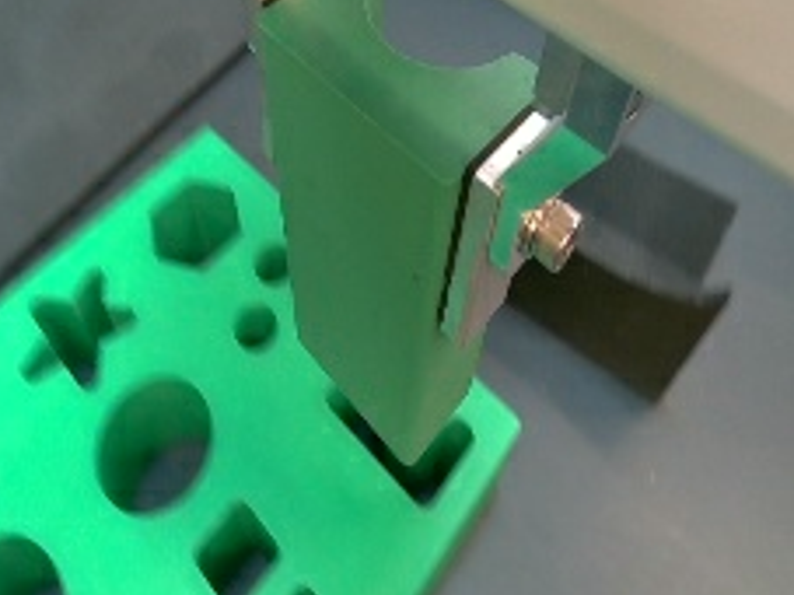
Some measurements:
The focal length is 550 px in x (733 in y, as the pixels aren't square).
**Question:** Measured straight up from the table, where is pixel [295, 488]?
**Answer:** 4.8 cm

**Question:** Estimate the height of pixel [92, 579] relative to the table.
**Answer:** 4.8 cm

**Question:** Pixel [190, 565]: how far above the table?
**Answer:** 4.8 cm

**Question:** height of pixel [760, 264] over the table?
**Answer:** 0.0 cm

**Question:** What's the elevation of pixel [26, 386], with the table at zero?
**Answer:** 4.7 cm

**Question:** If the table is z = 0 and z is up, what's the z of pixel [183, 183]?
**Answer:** 4.8 cm

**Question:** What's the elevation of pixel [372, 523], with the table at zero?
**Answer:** 4.9 cm

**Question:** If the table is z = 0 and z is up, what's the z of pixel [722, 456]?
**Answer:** 0.0 cm

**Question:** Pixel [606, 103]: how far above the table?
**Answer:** 21.2 cm

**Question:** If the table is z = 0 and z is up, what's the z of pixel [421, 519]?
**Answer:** 4.9 cm

